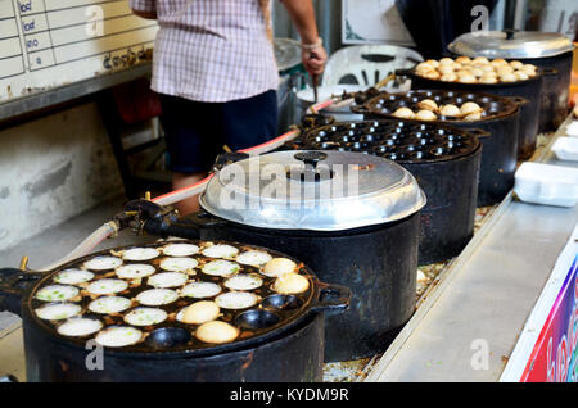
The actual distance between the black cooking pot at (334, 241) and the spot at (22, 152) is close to two hundred seventy-four centimetres.
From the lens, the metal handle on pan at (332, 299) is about one hundred thirty-nine centimetres away.
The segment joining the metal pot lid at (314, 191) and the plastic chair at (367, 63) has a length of three hundred thirty-seven centimetres.
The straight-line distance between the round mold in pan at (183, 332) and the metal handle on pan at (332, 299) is twenty centimetres.
